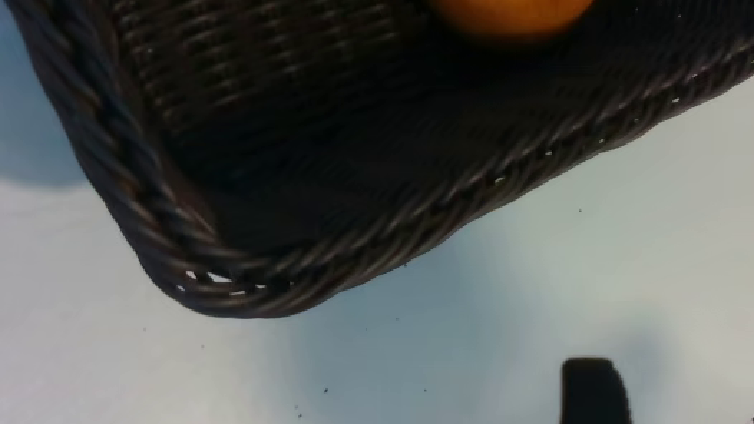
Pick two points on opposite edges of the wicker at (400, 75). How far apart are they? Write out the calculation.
Real size: about 19.7 cm
Edge pixels: (39, 75), (750, 75)
Size in pixels = 750 - 39 = 711 px
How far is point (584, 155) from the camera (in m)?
0.213
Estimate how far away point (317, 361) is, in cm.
25.0
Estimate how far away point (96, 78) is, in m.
0.158
